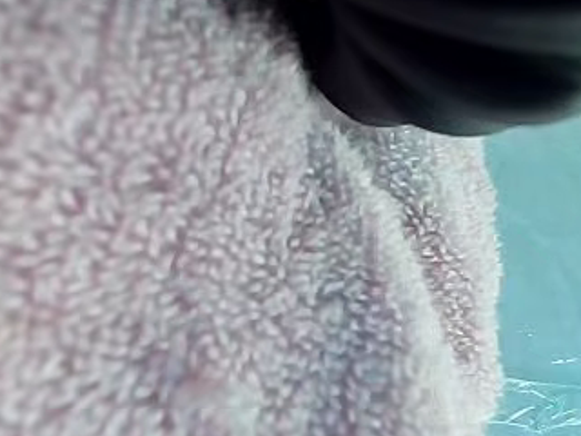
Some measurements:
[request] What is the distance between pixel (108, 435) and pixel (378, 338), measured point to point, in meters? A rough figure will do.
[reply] 0.04
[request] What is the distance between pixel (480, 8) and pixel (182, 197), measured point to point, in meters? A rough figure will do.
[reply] 0.04
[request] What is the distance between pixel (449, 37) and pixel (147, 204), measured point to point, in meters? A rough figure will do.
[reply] 0.05
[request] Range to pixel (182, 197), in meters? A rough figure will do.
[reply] 0.08
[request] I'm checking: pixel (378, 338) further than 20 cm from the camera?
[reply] No
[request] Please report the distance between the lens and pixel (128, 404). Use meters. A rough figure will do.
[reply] 0.07
